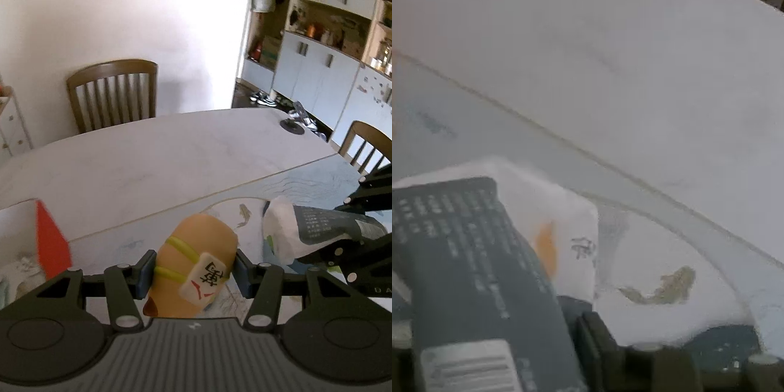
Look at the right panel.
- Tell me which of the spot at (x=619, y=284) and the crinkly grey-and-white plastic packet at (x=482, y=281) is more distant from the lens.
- the spot at (x=619, y=284)
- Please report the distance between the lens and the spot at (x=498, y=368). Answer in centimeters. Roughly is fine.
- 9 cm
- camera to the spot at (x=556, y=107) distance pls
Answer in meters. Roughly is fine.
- 0.39 m
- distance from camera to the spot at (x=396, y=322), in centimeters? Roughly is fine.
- 28 cm
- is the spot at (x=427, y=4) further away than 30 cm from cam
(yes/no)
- yes
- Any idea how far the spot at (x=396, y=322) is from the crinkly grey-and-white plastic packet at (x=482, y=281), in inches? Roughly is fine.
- 8 in
